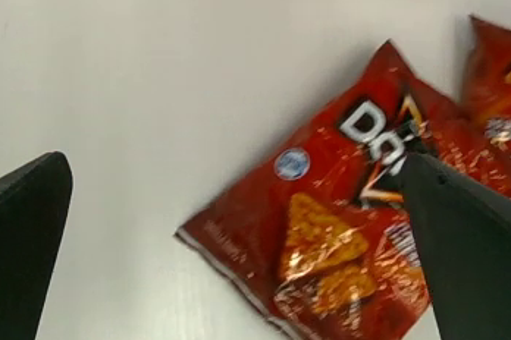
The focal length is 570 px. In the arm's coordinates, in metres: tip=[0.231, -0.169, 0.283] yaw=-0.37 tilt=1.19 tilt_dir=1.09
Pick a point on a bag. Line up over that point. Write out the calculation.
Bag: at (312, 238)
Spot straight below the gripper: (136, 236)
Gap right in the image ≈ 0.116 m
Gap up in the image ≈ -0.001 m
Image right, in the arm's axes = (cos(yaw), sin(yaw)) = (cos(-0.37), sin(-0.37)) = (0.932, -0.362)
Image up, in the arm's axes = (-sin(yaw), cos(yaw)) = (0.362, 0.932)
Move = gap right × image right + gap up × image up = 0.116 × (0.932, -0.362) + (-0.001) × (0.362, 0.932) = (0.108, -0.043) m
Target = tip + move = (0.231, -0.169) + (0.108, -0.043) = (0.339, -0.212) m
Distance to move = √(0.108² + (-0.043)²) = 0.116 m
Lined up already (within 0.02 m)? 0.116 ≥ 0.02, so no
